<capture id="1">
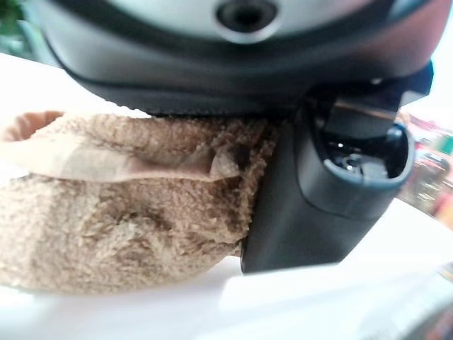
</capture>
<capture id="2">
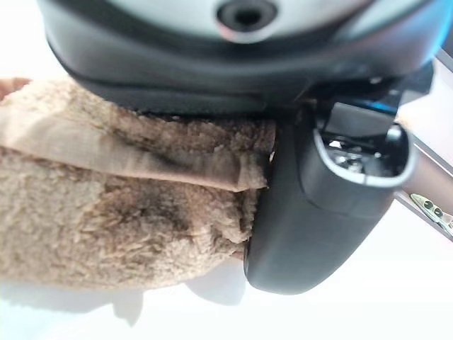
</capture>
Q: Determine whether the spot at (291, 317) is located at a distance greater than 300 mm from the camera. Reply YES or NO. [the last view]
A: NO
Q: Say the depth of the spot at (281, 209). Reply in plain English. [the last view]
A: It's 70 mm away.
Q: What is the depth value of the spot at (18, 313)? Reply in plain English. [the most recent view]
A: I'd estimate 82 mm.
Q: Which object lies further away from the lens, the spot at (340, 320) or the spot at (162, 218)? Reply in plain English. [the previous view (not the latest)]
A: The spot at (340, 320), it's more distant.
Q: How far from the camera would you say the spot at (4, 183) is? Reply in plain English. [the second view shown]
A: Somewhere near 79 mm.
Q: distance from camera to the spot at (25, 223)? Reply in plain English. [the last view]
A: It's roughly 82 mm from the lens.
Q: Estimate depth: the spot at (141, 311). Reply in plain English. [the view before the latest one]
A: 86 mm or so.
